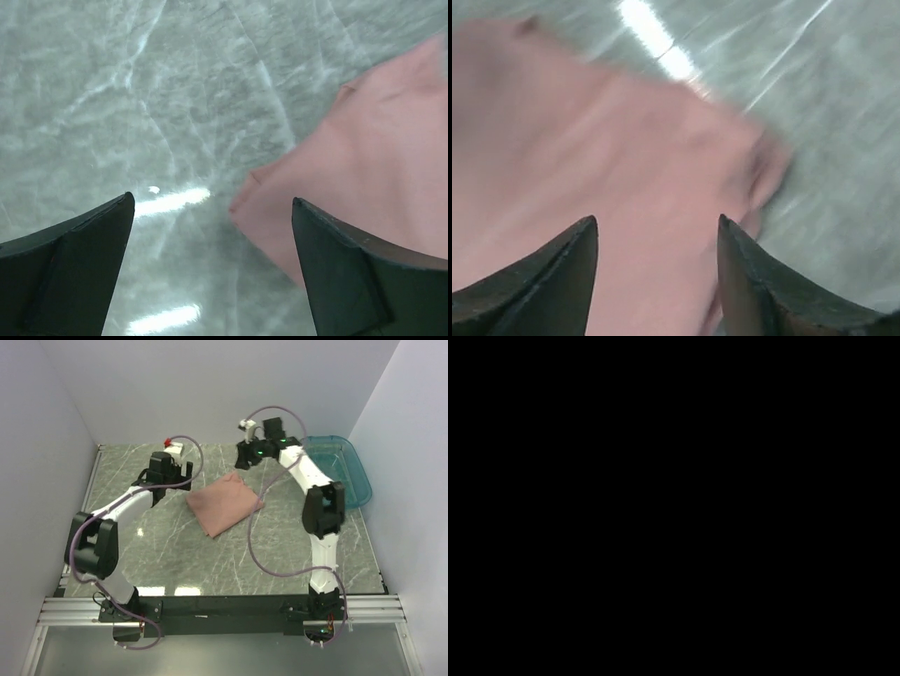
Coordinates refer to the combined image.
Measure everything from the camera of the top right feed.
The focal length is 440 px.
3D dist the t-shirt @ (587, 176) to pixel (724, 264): 19.0 centimetres.
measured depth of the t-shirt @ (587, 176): 30.9 centimetres.
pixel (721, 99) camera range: 29.2 centimetres.
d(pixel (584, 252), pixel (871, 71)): 22.3 centimetres.
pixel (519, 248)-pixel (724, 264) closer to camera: Pixel (724, 264).
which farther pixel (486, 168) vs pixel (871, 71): Pixel (486, 168).
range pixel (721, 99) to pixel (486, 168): 18.3 centimetres.
